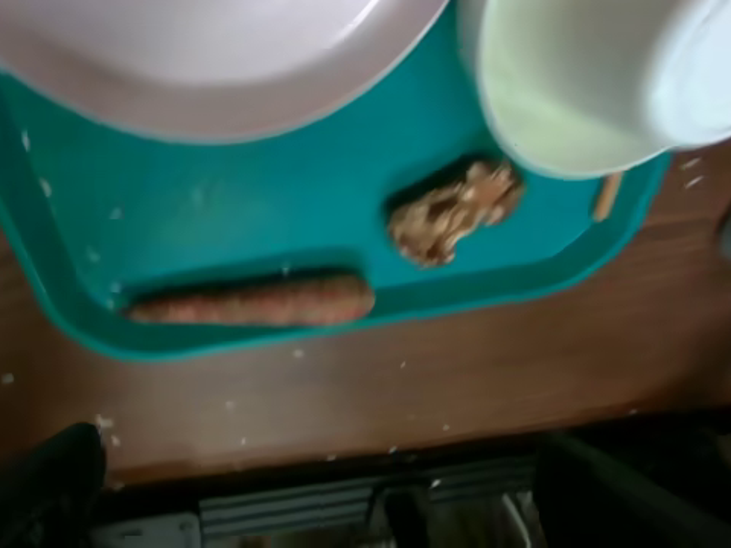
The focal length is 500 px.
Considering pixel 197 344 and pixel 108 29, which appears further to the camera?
pixel 197 344

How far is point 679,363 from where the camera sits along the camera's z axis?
40.5 cm

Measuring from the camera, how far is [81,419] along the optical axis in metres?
0.28

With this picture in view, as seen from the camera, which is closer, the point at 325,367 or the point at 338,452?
the point at 325,367

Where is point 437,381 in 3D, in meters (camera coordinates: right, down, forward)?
(0.048, 0.073, 0.340)

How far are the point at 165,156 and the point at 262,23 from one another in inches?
2.58

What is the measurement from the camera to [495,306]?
310mm

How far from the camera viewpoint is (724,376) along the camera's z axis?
0.43 metres

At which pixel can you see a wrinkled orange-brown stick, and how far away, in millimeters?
[252,299], 233 millimeters

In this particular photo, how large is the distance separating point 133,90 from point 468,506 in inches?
16.03

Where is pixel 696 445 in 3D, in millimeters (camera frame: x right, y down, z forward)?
(265, 138, 419)

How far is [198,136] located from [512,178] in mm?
139

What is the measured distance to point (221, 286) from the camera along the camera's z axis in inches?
9.61

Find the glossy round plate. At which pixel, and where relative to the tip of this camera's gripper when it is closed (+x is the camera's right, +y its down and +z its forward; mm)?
(185, 54), offset (-57, -115, 81)

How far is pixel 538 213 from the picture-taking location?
270mm

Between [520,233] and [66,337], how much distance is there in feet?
0.80

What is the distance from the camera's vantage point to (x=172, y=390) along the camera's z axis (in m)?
0.28

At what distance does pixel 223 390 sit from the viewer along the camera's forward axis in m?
0.29

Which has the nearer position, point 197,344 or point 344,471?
point 197,344
